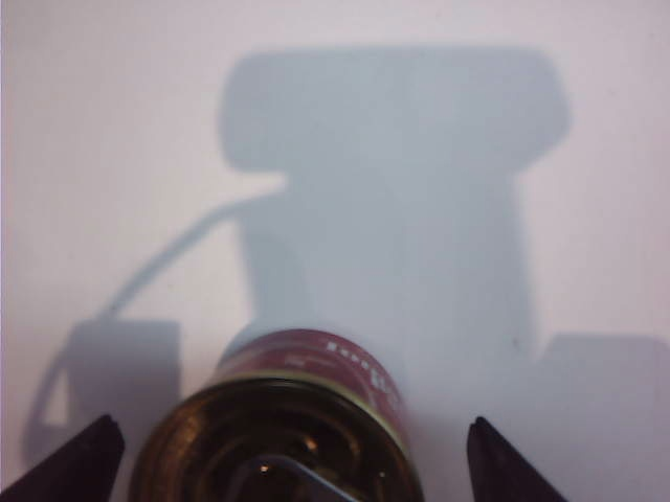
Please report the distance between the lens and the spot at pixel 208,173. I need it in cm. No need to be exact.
12 cm
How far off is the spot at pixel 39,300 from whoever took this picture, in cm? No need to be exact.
13 cm
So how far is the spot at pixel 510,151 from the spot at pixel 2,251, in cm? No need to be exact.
13 cm
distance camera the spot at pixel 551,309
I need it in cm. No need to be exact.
12 cm
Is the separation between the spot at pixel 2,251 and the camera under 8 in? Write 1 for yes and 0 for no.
1
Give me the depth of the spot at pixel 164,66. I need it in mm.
120 mm
